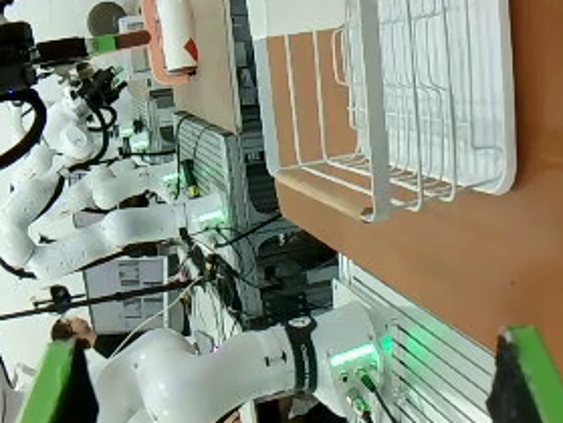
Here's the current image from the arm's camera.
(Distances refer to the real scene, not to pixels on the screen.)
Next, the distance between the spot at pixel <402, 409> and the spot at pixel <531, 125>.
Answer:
Approximately 661 mm.
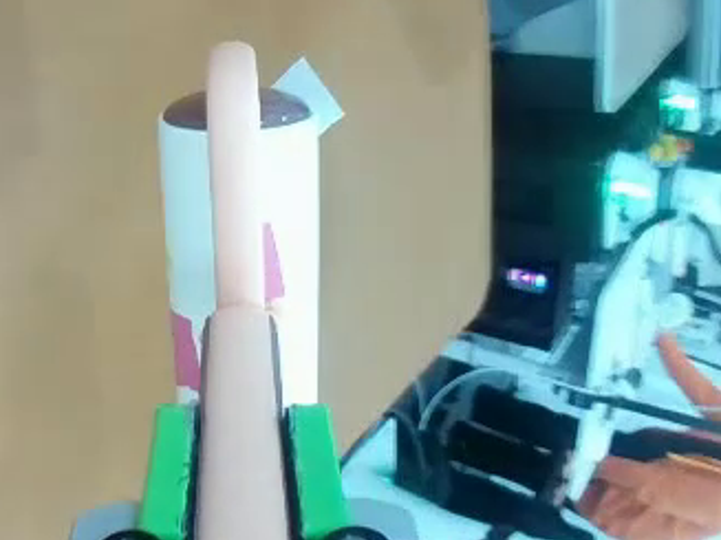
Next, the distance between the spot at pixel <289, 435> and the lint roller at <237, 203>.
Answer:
Approximately 49 mm.
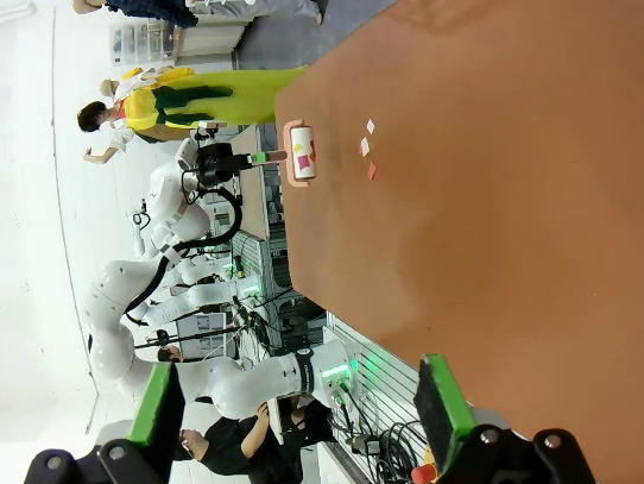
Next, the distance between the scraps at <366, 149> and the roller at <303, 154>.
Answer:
Approximately 135 mm.
